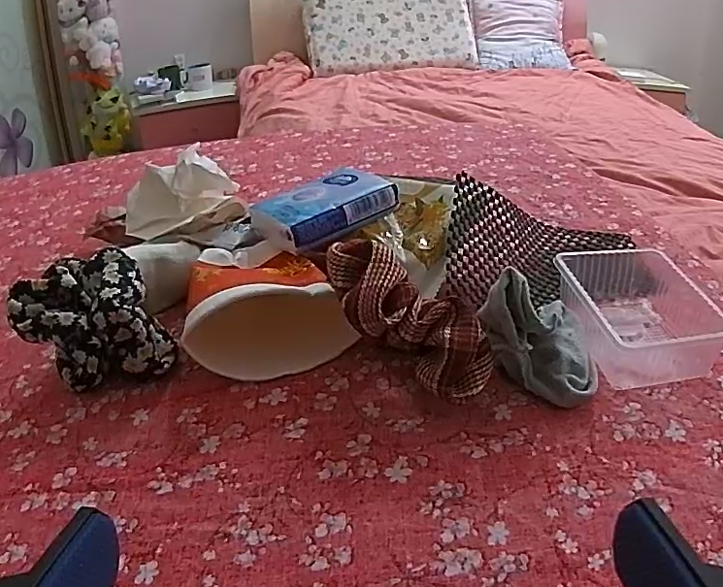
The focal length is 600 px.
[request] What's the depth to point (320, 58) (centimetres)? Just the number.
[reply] 217.0
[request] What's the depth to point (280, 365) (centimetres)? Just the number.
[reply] 28.6
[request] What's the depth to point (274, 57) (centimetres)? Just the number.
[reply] 228.0
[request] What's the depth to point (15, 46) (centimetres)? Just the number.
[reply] 186.8
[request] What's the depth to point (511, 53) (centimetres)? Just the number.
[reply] 226.8
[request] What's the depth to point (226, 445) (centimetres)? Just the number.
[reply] 24.9
